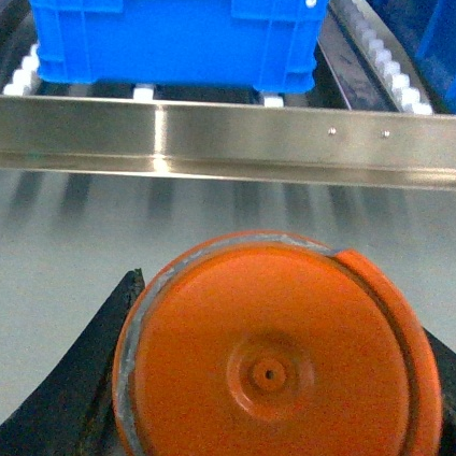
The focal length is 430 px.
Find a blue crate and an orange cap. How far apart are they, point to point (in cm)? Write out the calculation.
Blue crate: pixel (157, 16), depth ≈ 42.2 cm
Orange cap: pixel (270, 347), depth ≈ 6.3 cm
Gap across the image ≈ 21.9 cm
Depth gap = 42.2 - 6.3 = 35.9 cm
Total distance = √(gap across the image² + depth gap²) = √(21.9² + 35.9²) = 42.1 cm
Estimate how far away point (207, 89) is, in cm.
48.5
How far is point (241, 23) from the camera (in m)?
0.430
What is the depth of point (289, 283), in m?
0.065
